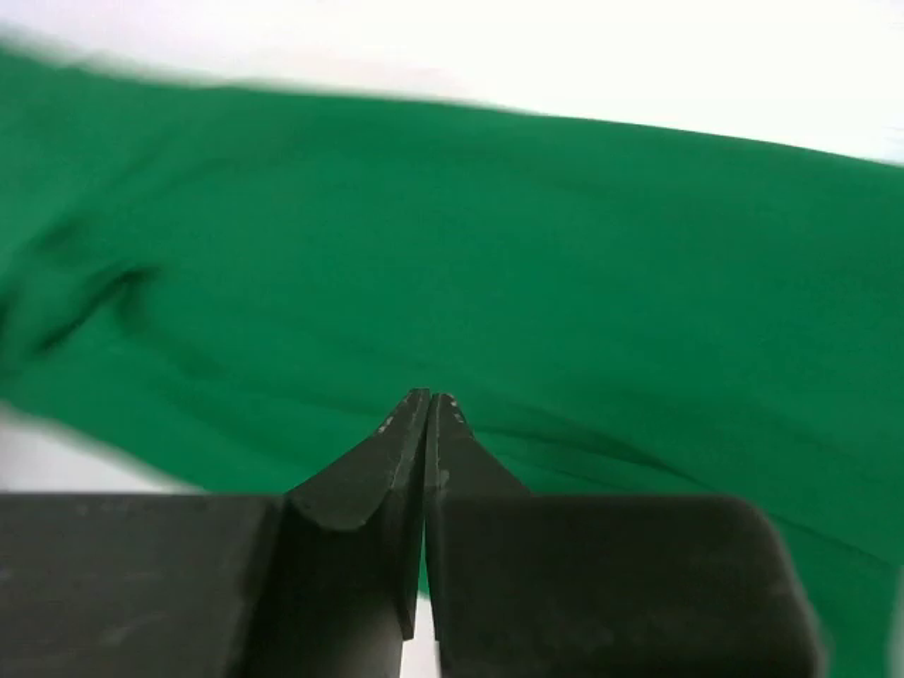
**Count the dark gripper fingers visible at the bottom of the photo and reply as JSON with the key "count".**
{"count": 2}

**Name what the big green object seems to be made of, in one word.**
Fabric

**How far ahead along the tool axis is the green cloth seen at (493, 242) from the TCP? [millimetres]**
99

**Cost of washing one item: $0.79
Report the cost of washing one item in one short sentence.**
Washing one item costs $0.79.

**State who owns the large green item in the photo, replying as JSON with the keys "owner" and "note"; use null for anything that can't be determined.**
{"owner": null, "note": "The photo doesn't show who owns it."}

